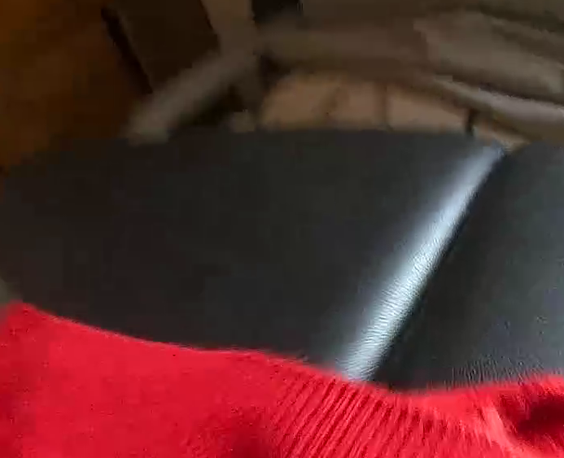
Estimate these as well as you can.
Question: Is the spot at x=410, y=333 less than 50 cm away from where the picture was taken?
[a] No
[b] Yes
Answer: b

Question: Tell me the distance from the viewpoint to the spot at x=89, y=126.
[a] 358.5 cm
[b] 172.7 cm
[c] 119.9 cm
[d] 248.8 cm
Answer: c

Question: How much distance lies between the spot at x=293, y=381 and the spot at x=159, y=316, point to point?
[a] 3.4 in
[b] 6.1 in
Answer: b

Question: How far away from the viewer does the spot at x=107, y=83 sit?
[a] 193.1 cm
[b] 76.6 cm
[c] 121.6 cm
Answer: c

